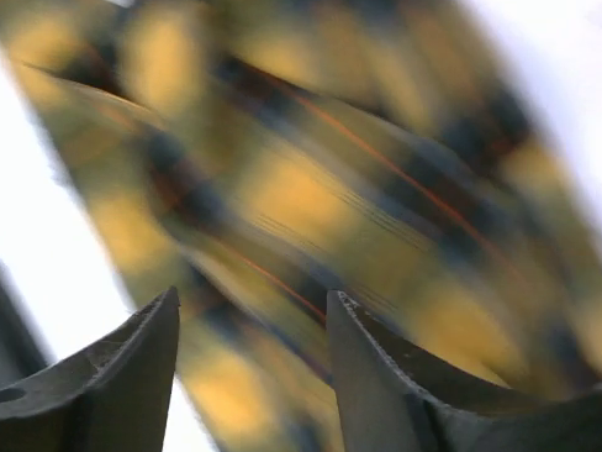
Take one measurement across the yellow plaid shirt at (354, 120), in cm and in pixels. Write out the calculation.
Physical size: about 26.2 cm
Opposite edges: (112, 257), (486, 47)
Size in the image = sqrt((486 - 112)^2 + (257 - 47)^2) = 429 px
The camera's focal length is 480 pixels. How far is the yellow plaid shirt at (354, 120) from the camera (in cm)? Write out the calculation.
Depth = focal length * physical size / size in the image = 480 * 26.2 / 429 = 29.3 cm
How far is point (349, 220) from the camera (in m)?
0.28
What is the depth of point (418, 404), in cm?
6.8
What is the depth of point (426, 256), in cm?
27.3
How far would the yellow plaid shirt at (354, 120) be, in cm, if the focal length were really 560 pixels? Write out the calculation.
Depth = focal length * physical size / size in the image = 560 * 26.2 / 429 = 34.2 cm
